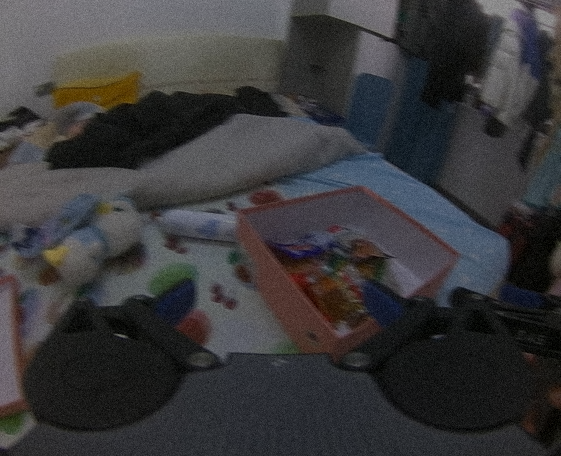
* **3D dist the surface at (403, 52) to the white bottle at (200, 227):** 2.450 m.
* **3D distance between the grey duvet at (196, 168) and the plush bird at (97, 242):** 0.365 m.
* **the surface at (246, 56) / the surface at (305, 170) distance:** 1.498 m.
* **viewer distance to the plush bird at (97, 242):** 0.427 m.
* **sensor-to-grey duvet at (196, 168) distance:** 0.715 m.
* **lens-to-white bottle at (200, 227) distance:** 0.572 m.
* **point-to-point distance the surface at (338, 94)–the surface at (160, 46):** 1.508 m.
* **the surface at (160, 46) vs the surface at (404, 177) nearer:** The surface at (404, 177).
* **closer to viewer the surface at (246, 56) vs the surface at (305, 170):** The surface at (305, 170).
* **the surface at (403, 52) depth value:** 1.890 m.
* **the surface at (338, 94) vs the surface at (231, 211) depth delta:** 1.351 m.
